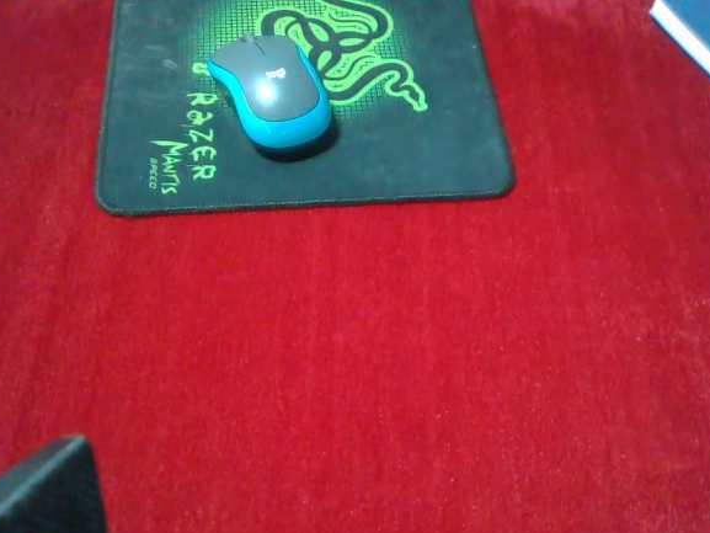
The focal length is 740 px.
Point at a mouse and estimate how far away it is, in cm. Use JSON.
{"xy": [272, 91], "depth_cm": 43.0}
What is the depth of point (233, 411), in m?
0.36
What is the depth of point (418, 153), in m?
0.46
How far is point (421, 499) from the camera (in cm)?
34.6
